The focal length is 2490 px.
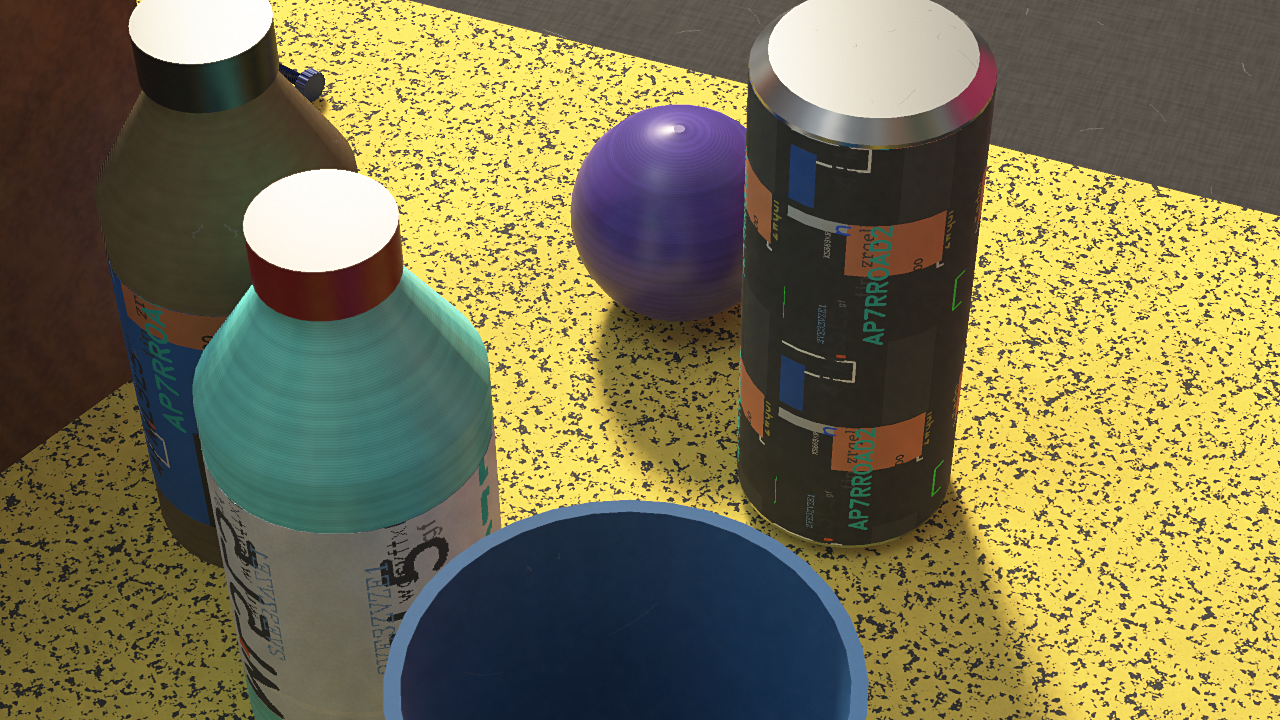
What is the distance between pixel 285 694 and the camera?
1.789 feet

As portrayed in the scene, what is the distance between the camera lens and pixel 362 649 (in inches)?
20.72

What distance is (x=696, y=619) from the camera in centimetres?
48.2

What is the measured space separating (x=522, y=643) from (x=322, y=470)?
5.3cm

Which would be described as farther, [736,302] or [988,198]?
[988,198]

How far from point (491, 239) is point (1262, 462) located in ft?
0.707

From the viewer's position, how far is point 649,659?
491 millimetres

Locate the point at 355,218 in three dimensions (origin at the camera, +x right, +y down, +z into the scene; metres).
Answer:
(-0.055, -0.027, 0.482)

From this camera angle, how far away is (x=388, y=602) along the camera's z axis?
51.8 cm

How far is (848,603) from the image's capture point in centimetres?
59.6

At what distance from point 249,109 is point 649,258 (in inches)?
5.35

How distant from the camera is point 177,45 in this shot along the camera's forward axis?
51.7 centimetres

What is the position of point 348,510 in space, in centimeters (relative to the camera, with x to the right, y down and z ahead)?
(-5.8, 3.0, 49.6)

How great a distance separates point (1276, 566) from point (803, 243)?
154 mm

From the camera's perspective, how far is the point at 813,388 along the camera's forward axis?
56.8 centimetres

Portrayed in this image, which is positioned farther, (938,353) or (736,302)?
(736,302)

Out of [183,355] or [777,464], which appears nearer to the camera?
[183,355]
